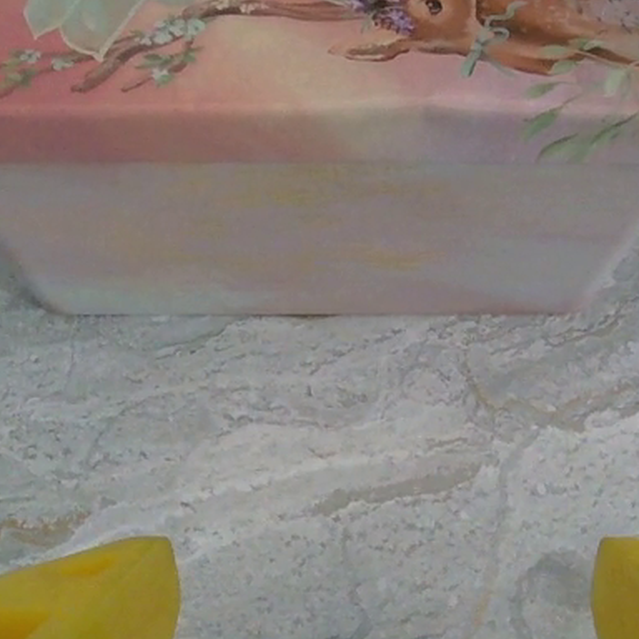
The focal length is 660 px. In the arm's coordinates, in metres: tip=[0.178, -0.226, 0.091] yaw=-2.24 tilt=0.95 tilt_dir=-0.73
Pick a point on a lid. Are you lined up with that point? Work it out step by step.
Lid: at (325, 45)
Spot straight below the gripper: (360, 619)
Error right in the picture ≈ -0.013 m
Error up in the picture ≈ 0.095 m
Picture right, in the arm's axes = (cos(yaw), sin(yaw)) = (cos(-2.24), sin(-2.24)) = (-0.620, -0.784)
Picture up, in the arm's axes = (-sin(yaw), cos(yaw)) = (0.784, -0.620)
Move = error right × picture right + error up × picture up = -0.013 × (-0.620, -0.784) + 0.095 × (0.784, -0.620) = (0.083, -0.049) m
Target = tip + move = (0.178, -0.226) + (0.083, -0.049) = (0.261, -0.275) m
Length of the move = √(0.083² + (-0.049)²) = 0.096 m
Lined up (within 0.02 m)? 0.096 ≥ 0.02, so no
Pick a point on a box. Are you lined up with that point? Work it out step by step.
Box: at (185, 120)
Spot straight below the gripper: (360, 619)
Error right in the picture ≈ -0.039 m
Error up in the picture ≈ 0.078 m
Picture right, in the arm's axes = (cos(yaw), sin(yaw)) = (cos(-2.24), sin(-2.24)) = (-0.620, -0.784)
Picture up, in the arm's axes = (-sin(yaw), cos(yaw)) = (0.784, -0.620)
Move = error right × picture right + error up × picture up = -0.039 × (-0.620, -0.784) + 0.078 × (0.784, -0.620) = (0.085, -0.018) m
Target = tip + move = (0.178, -0.226) + (0.085, -0.018) = (0.263, -0.244) m
Length of the move = √(0.085² + (-0.018)²) = 0.087 m
Lined up (within 0.02 m)? 0.087 ≥ 0.02, so no
